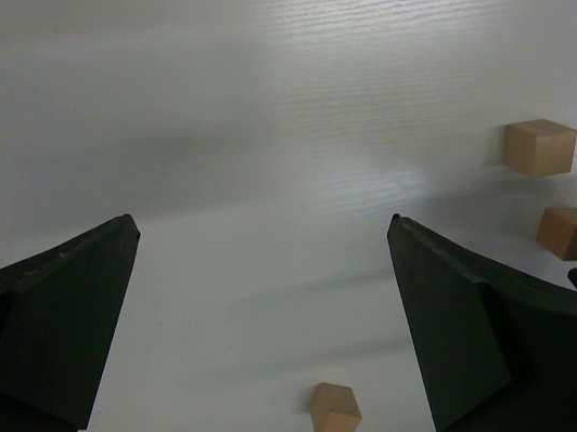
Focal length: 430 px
Ranked by vertical place in the image, with rank 1 nearest the top edge, which of the small cube at (x=539, y=144) or the plain light tan wooden cube at (x=334, y=410) has the lower-numbered rank?
=> The small cube
Which direction would be a mistaken instruction for sliding from the small cube at (x=539, y=144) over to the plain light tan wooden cube at (x=334, y=410) in this image, left or right?
=> Right
Scanning the image column by column from right to left, which do you reach first, the plain light tan wooden cube at (x=334, y=410) or the small cube at (x=539, y=144)?
=> The small cube
If the photo is revealed on screen with a downward wipe, which of the small cube at (x=539, y=144) or the plain light tan wooden cube at (x=334, y=410) shows up first?
=> The small cube
